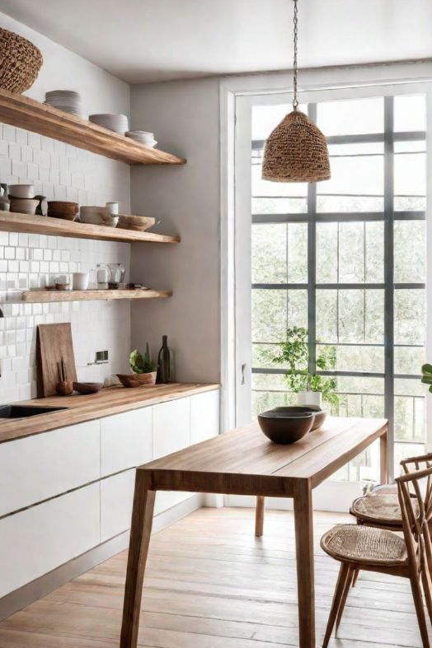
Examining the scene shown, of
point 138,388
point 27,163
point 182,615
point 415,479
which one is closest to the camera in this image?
point 415,479

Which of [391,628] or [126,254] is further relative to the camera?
[126,254]

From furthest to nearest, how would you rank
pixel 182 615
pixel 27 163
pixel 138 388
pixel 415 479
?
pixel 138 388, pixel 27 163, pixel 182 615, pixel 415 479

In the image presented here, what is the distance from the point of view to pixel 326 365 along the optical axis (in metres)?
5.46

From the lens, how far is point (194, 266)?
565 cm

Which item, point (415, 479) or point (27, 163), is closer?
point (415, 479)

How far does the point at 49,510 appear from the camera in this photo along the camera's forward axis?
3.68m

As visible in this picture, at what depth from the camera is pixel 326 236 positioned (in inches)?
216

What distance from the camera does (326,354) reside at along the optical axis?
5.47 m

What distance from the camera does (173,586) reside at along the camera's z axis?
3916 mm

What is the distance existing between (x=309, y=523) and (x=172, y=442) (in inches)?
85.4

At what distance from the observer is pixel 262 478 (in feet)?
9.67

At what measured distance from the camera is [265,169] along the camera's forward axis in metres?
3.95

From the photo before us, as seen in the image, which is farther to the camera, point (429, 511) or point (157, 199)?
point (157, 199)

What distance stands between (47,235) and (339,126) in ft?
6.99

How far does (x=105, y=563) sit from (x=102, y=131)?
7.80 feet

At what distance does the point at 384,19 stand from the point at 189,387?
2.54 metres

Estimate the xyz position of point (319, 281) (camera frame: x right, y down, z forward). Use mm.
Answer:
(705, -292, 5496)

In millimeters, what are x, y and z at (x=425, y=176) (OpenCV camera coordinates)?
(1363, -959, 5244)

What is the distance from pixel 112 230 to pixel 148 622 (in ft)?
7.31

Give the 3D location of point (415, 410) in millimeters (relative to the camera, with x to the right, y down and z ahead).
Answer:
(1315, 572, 5319)

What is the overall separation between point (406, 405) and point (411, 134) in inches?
70.0

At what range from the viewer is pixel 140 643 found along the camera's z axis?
3.25m
